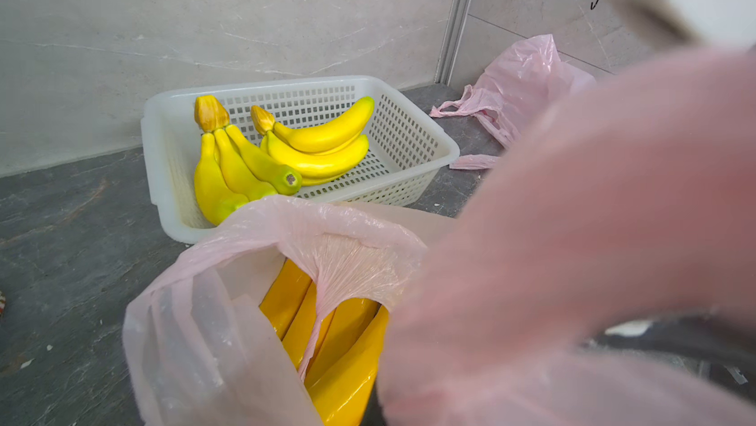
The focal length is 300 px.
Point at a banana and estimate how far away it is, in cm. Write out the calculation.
Pixel: (317, 167)
Opposite edges: (270, 155), (363, 158)
Size in pixels = sqrt((363 - 270)**2 + (158 - 155)**2) = 93 px
Actual size ~ 13.1 cm
Distance from the camera = focal length * actual size / size in pixels = 300 * 13.1 / 93 = 42.3 cm
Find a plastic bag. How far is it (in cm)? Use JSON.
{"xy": [528, 80], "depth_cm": 66.2}
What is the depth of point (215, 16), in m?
0.480
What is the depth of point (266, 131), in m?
0.426
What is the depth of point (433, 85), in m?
0.884
